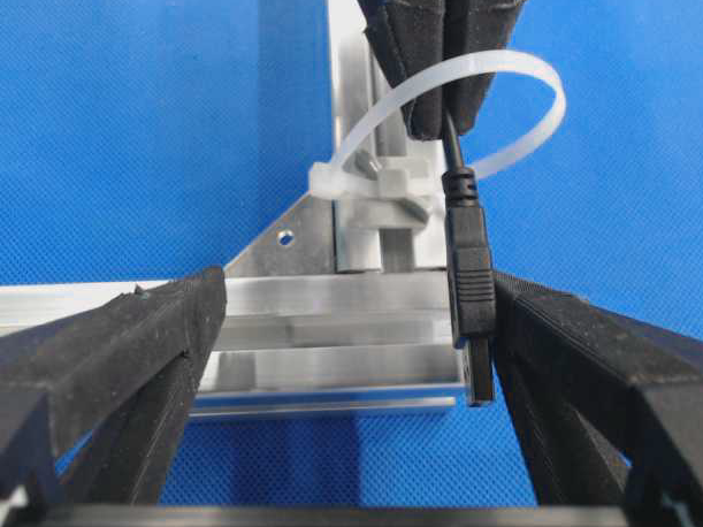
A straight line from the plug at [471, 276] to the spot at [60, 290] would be 9.5 centimeters long.
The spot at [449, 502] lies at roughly 18.4 centimeters from the camera.
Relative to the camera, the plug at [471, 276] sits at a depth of 14.5 centimeters.
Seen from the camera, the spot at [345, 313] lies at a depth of 17.5 centimeters.
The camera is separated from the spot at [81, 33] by 23.6 centimeters.
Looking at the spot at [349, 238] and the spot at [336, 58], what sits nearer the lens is the spot at [349, 238].
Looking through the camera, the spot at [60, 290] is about 16.9 centimeters away.
